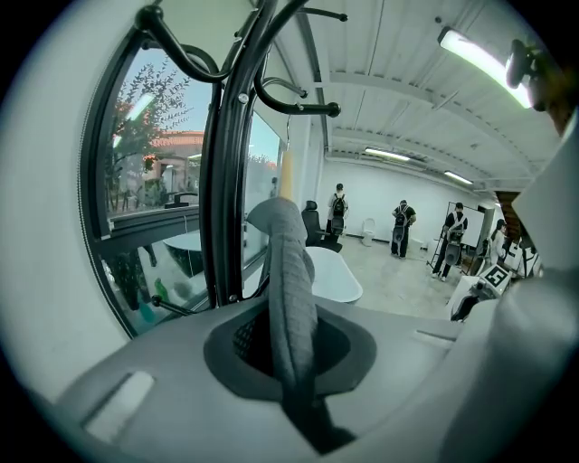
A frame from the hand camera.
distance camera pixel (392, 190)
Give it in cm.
roughly 345.8 cm

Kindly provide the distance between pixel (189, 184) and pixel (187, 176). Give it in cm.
roughly 4.0 cm

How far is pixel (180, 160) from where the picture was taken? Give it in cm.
roughly 45.7 cm

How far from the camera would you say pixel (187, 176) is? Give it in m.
roughly 0.518 m

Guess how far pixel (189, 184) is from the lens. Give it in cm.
roughly 54.0 cm

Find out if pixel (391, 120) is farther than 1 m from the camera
yes

